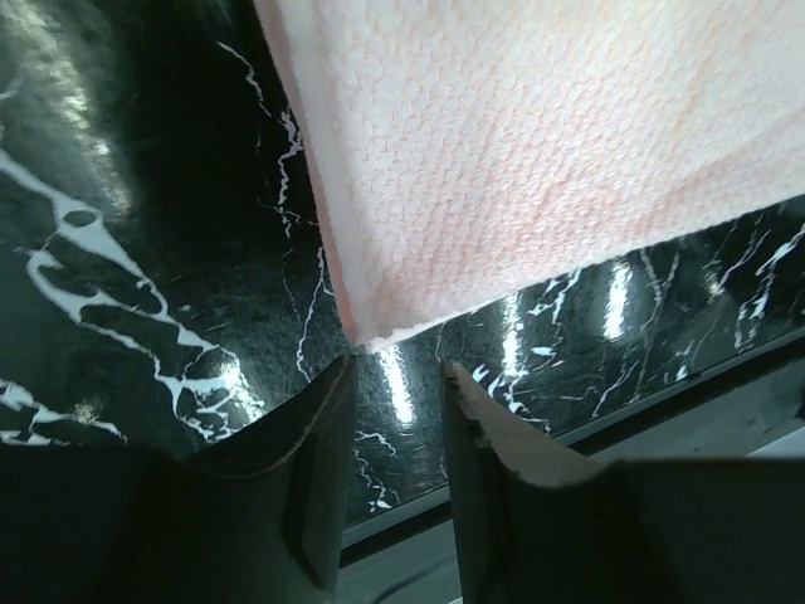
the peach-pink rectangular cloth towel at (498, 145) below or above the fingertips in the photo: above
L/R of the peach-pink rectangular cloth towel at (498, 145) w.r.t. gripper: right
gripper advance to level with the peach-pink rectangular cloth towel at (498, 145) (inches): 1.6
